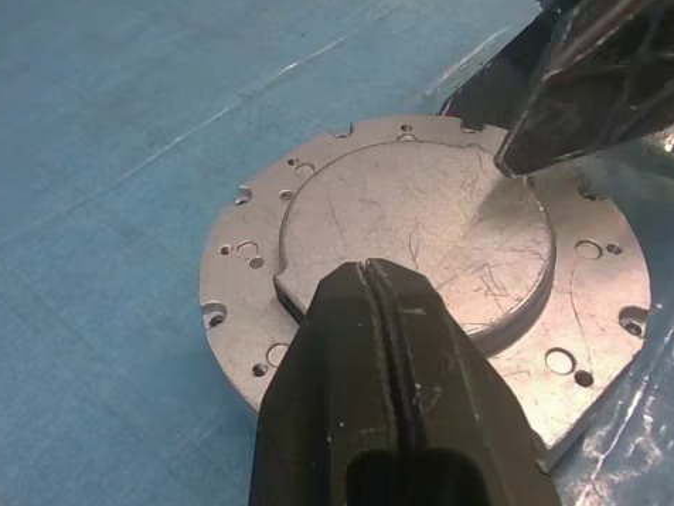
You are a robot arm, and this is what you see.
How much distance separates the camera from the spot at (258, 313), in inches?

Approximately 4.6in

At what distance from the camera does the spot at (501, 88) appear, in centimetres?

Approximately 17.0cm

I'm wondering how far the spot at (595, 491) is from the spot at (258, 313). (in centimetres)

Approximately 8.3cm

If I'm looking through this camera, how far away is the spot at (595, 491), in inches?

Approximately 4.9in

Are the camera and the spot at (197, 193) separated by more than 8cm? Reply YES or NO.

YES

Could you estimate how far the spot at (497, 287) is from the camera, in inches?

Approximately 4.3in

